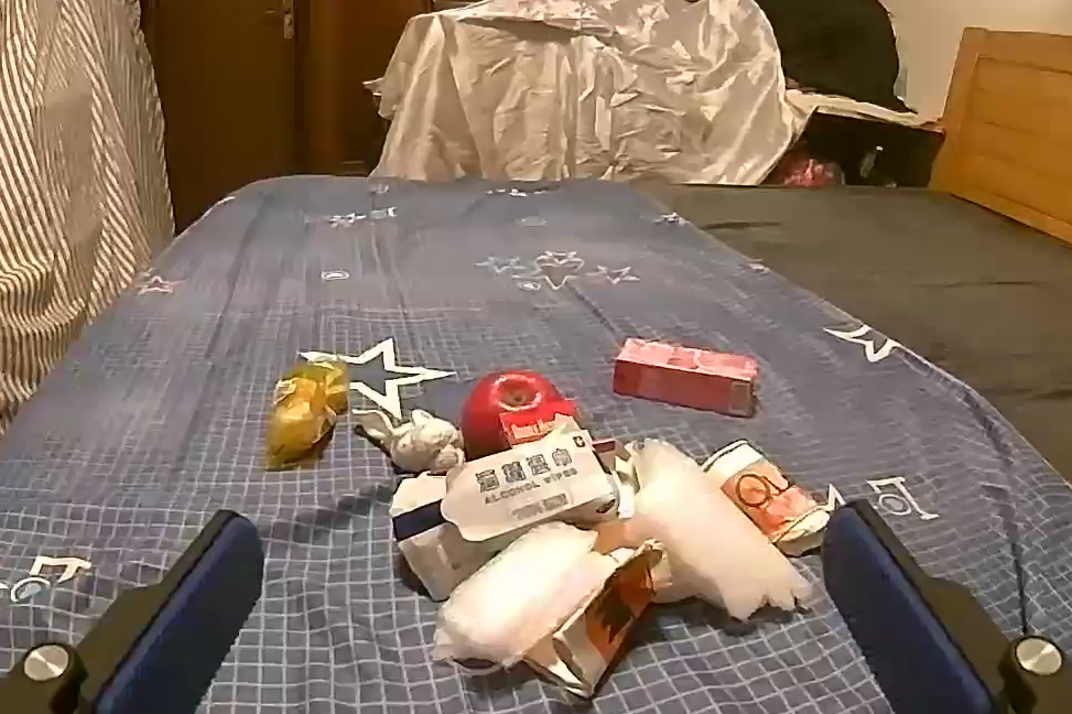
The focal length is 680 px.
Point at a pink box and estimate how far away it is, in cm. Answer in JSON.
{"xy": [646, 370], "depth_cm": 61.2}
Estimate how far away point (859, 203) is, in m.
1.50
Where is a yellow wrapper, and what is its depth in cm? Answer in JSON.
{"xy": [315, 390], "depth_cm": 50.5}
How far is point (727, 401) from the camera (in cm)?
59.4
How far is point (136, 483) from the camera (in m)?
0.42
